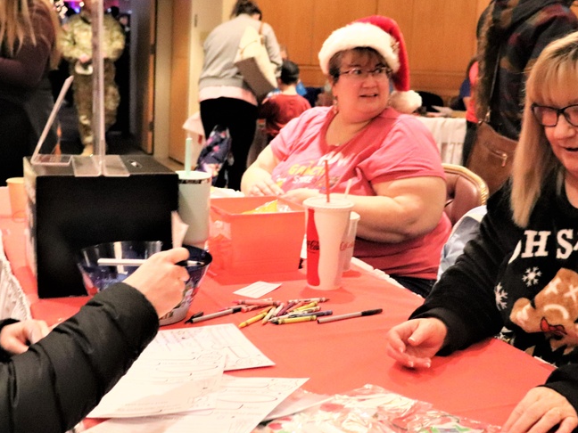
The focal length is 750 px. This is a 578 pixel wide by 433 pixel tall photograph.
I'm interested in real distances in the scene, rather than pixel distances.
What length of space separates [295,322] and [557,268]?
1.55ft

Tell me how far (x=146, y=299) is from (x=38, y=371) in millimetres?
162

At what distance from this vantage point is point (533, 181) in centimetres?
142

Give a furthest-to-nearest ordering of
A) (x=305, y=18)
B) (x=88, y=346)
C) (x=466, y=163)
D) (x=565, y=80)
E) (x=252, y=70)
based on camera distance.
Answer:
(x=305, y=18) → (x=252, y=70) → (x=466, y=163) → (x=565, y=80) → (x=88, y=346)

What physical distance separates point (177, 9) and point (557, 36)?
5.97m

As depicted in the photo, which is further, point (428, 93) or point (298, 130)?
point (428, 93)

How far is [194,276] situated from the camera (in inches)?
52.2

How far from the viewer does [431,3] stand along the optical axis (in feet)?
24.8

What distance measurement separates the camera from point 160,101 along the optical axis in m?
8.49

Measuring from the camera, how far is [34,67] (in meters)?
3.14

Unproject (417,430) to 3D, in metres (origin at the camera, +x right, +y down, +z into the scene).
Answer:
(0.16, 0.26, 0.92)

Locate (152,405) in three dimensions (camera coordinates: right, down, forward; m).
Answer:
(-0.18, 0.25, 0.98)

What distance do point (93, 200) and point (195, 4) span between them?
6.22 metres

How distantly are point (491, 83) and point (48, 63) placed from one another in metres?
1.86

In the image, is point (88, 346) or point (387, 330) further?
point (387, 330)

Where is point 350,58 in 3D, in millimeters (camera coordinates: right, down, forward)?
(179, -458, 2176)

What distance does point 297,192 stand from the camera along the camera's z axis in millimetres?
1960

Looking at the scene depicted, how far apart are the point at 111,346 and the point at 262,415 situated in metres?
0.20

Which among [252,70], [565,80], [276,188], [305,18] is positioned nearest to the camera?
[565,80]

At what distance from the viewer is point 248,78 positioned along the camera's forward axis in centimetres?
533

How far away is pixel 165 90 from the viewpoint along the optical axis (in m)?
8.46

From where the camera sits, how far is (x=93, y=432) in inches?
36.3
